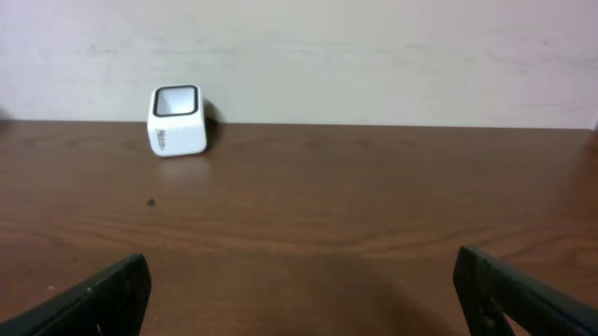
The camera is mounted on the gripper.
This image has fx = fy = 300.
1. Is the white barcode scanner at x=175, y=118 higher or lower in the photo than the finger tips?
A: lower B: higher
B
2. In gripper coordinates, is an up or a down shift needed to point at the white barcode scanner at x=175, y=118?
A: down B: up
A
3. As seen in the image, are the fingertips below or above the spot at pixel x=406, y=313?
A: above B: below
A
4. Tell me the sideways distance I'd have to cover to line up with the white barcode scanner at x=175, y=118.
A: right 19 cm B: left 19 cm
B
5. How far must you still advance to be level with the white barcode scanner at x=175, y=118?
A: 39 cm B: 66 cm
A
